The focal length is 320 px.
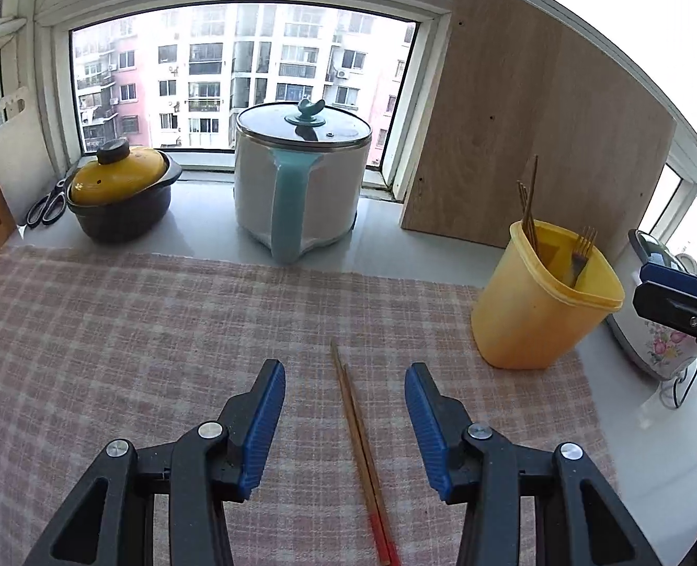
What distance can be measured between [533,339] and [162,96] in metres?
0.665

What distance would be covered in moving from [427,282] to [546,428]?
0.239 m

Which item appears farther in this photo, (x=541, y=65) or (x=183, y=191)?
(x=183, y=191)

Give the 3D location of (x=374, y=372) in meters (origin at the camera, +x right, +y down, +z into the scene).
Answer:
(0.026, 0.088, 0.306)

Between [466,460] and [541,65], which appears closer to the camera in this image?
[466,460]

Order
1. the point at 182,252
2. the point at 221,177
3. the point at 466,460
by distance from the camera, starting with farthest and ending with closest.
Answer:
the point at 221,177 > the point at 182,252 > the point at 466,460

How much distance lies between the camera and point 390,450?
253 millimetres

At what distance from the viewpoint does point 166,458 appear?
2.57 inches

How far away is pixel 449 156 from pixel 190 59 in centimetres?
45.2

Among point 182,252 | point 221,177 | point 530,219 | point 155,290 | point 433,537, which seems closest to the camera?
point 433,537

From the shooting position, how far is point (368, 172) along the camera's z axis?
1.848 ft

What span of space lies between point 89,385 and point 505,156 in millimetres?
599

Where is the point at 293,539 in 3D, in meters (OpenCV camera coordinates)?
(-0.041, 0.195, 0.185)

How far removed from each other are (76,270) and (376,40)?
0.550 m

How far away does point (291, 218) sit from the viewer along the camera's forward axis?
311 mm

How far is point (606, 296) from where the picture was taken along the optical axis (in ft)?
0.908

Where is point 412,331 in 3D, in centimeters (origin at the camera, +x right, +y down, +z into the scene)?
(7.1, 5.4, 35.1)

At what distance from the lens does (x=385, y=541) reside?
0.190m

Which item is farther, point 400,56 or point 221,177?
point 221,177

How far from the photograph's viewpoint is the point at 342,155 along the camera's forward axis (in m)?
0.327

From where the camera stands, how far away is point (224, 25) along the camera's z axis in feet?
1.184

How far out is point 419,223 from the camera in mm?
489

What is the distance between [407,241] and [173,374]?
360mm
